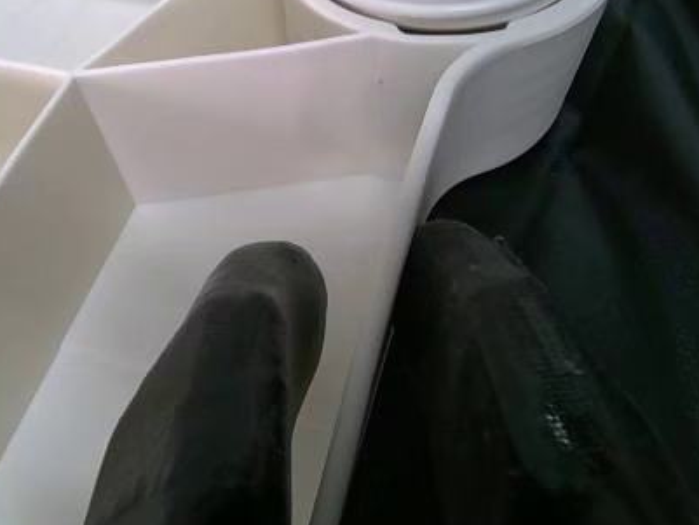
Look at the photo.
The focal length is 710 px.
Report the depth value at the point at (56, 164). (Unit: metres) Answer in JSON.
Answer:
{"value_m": 0.119}
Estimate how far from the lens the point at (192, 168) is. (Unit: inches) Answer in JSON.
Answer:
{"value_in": 5.2}
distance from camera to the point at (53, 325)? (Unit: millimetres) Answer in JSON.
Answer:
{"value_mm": 124}
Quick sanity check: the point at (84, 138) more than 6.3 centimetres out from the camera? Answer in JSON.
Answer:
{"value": true}
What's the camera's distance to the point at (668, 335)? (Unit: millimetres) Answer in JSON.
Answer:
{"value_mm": 109}
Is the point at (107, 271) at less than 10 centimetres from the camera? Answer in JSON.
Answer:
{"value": false}
